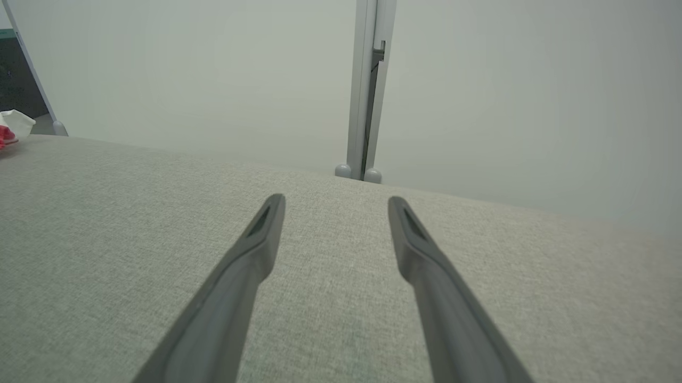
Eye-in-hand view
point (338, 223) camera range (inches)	8.8
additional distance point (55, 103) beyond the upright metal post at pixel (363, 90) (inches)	9.8
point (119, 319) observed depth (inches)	5.4
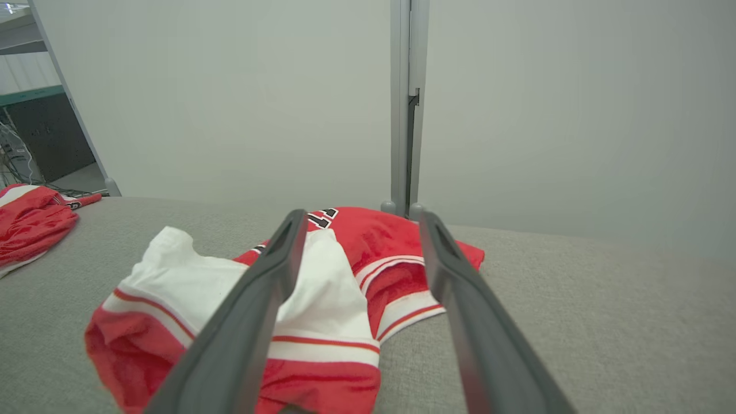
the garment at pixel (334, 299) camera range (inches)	7.0
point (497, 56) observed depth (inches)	19.3
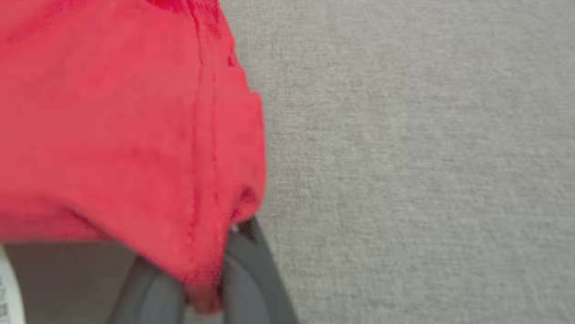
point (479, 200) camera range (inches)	7.0
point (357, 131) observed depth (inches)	7.6
